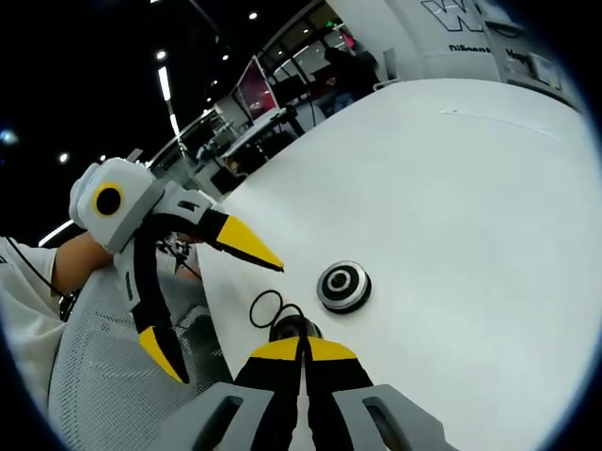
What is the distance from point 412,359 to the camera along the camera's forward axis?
10.0 cm

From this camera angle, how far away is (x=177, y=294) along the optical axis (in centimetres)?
25.9

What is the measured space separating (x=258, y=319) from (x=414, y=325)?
0.148 m

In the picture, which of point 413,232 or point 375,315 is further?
point 413,232

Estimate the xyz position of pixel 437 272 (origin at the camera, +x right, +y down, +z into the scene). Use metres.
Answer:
(0.105, 0.026, 0.129)

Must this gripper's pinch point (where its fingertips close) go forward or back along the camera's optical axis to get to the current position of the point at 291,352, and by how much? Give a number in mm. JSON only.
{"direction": "back", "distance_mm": 44}

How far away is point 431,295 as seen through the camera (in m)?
0.121

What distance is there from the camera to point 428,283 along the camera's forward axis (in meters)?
0.129

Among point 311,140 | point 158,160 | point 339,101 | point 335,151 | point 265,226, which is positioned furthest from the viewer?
point 158,160

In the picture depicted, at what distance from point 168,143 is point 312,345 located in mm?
5246

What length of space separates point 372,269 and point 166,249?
0.699 m

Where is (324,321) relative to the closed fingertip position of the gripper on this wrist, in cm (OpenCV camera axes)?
(1.3, 0.8, 2.9)

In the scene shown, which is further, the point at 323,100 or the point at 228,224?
the point at 323,100

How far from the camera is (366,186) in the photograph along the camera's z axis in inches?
9.74

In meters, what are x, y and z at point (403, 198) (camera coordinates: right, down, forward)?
(0.111, -0.044, 0.199)

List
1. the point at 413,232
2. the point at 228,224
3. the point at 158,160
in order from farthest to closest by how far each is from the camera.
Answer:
1. the point at 158,160
2. the point at 413,232
3. the point at 228,224

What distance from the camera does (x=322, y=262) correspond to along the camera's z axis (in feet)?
0.660

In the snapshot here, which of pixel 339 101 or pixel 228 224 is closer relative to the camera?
pixel 228 224

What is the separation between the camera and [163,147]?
3.505m

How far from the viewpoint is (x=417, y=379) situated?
0.290ft

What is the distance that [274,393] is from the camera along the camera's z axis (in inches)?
2.03

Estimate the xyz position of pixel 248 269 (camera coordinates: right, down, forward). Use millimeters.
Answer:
(-74, 41, 258)

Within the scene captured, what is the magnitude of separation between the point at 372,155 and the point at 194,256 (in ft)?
2.364

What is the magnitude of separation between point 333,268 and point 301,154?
1.258ft

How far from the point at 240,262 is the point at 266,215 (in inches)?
3.80

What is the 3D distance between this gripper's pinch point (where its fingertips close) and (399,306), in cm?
6.8

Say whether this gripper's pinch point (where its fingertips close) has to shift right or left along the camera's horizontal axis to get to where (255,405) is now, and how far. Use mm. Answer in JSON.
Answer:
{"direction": "left", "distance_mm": 19}
